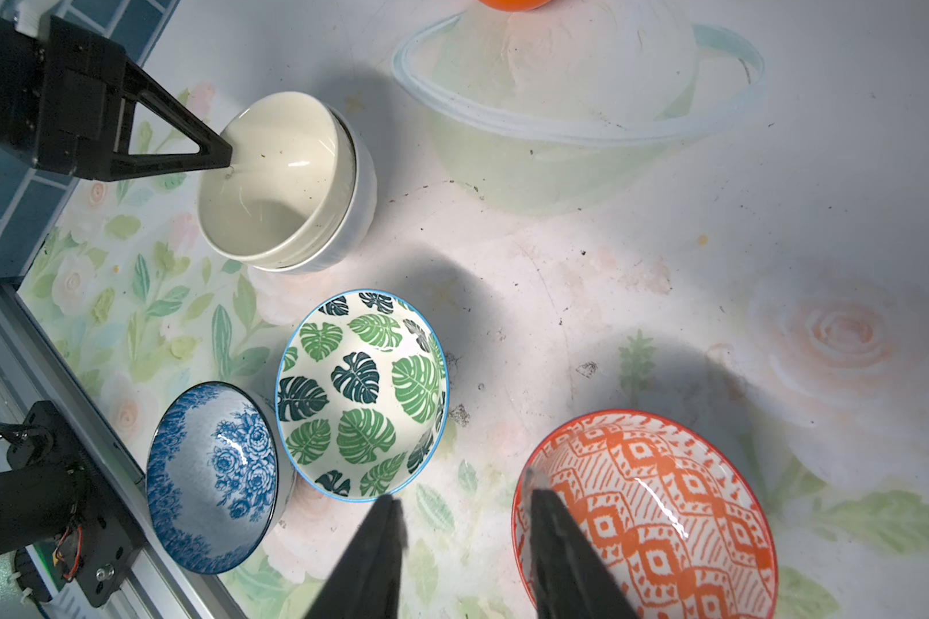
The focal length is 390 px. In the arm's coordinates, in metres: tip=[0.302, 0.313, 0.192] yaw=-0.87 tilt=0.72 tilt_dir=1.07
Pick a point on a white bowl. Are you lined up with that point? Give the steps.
White bowl: pixel (364, 186)
Going straight down, the gripper lands at: (535, 418)
Error right in the picture ≈ -0.104 m
Error up in the picture ≈ 0.143 m
Picture right, in the arm's axes = (cos(yaw), sin(yaw)) = (cos(-0.87), sin(-0.87)) = (0.645, -0.764)
Picture up, in the arm's axes = (-sin(yaw), cos(yaw)) = (0.764, 0.645)
Move = error right × picture right + error up × picture up = -0.104 × (0.645, -0.764) + 0.143 × (0.764, 0.645) = (0.042, 0.172) m
Goal = tip + move = (0.302, 0.313) + (0.042, 0.172) = (0.344, 0.485) m
Length of the move = √(0.042² + 0.172²) = 0.177 m
Lined up (within 0.02 m)? 0.177 ≥ 0.02, so no
